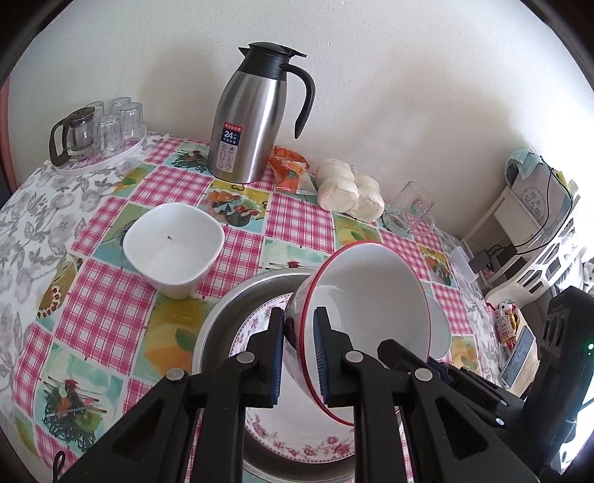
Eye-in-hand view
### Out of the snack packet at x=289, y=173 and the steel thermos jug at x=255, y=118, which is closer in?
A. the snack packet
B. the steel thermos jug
B

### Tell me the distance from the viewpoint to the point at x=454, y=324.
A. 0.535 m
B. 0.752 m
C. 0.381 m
C

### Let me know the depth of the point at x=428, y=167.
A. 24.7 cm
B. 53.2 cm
B

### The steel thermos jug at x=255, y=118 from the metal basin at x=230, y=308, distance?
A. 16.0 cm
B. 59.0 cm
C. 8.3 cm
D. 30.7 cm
D

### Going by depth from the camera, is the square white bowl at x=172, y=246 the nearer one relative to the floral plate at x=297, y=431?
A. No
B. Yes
A

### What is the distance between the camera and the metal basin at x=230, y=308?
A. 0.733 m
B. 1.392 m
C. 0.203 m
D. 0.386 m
C

